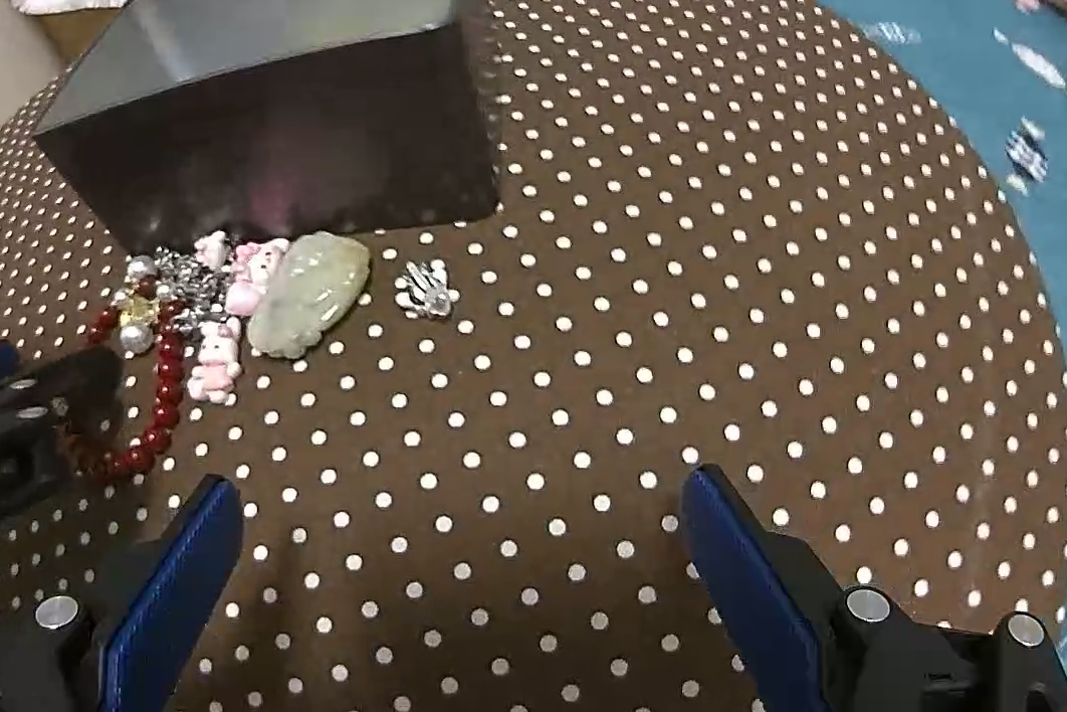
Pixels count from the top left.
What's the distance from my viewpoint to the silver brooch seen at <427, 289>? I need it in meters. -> 0.174m
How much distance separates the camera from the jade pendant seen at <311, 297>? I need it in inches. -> 6.9in
